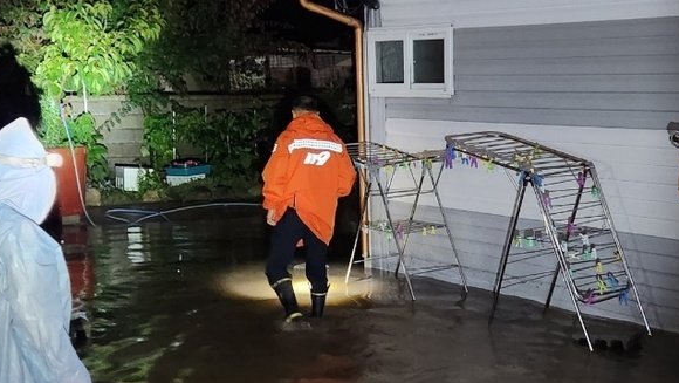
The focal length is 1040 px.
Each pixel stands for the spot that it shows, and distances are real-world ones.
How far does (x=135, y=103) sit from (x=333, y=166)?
8.39 metres

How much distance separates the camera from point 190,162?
629 inches

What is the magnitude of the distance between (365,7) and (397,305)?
309cm

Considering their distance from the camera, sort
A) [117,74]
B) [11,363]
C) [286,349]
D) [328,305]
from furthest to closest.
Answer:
1. [117,74]
2. [328,305]
3. [286,349]
4. [11,363]

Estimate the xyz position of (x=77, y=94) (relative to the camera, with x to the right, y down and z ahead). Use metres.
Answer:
(-3.79, -1.38, 15.53)

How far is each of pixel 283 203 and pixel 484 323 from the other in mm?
1857

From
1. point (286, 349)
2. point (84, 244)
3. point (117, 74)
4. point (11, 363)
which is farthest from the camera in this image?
point (117, 74)

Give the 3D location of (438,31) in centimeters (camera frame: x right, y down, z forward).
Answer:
(90, -144, 959)

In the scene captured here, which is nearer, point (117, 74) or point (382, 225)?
point (382, 225)

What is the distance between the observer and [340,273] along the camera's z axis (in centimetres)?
1043

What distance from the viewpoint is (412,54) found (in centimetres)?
996

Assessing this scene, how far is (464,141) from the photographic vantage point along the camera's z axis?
29.4ft

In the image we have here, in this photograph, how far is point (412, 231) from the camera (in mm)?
9262

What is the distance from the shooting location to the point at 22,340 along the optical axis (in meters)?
3.98

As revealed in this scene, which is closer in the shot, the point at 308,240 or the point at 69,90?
the point at 308,240

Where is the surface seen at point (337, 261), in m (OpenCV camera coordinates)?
(-0.02, 0.76, 11.13)

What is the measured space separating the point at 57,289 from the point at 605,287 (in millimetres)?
5164

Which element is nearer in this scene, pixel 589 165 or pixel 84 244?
pixel 589 165

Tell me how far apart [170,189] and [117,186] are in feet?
2.57

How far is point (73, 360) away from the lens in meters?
4.04

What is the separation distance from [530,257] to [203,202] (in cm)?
746

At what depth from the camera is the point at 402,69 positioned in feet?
33.1

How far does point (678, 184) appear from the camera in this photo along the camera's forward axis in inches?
299
